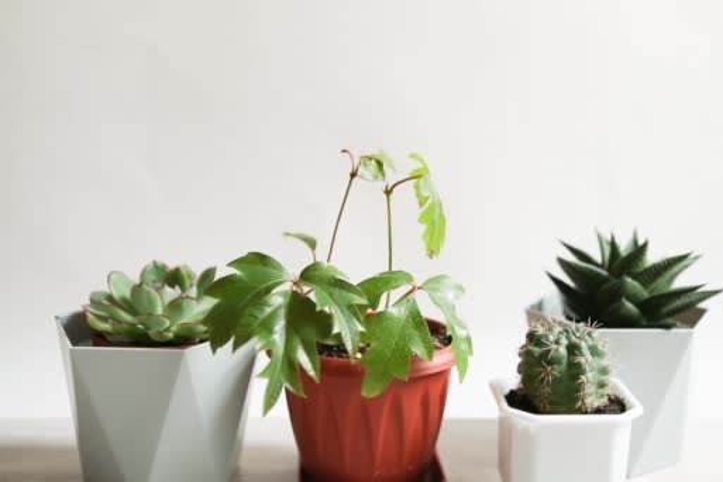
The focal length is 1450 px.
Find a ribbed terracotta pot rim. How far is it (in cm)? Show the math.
Position in the image: (415, 368)
Edge pixels: (322, 369), (454, 354)
Size in the image = sqrt((454 - 322)**2 + (369 - 354)**2) = 133 px
Physical size ~ 7.8 cm
Depth = focal length * physical size / size in the image = 1450 * 7.8 / 133 = 85.0 cm
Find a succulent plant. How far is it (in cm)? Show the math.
Position in the image: (627, 286)
Edge pixels: (548, 275), (719, 292)
Size in the image = sqrt((719 - 548)**2 + (292 - 275)**2) = 172 px
Physical size ~ 11.4 cm
Depth = focal length * physical size / size in the image = 1450 * 11.4 / 172 = 96.1 cm
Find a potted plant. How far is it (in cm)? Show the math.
Position in the image: (639, 334)
Edge pixels: (602, 236), (678, 458)
Size in the image = sqrt((678 - 602)**2 + (458 - 236)**2) = 235 px
Physical size ~ 15.4 cm
Depth = focal length * physical size / size in the image = 1450 * 15.4 / 235 = 95.0 cm
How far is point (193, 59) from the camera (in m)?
1.258
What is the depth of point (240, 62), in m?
1.262
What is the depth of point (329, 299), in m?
0.811
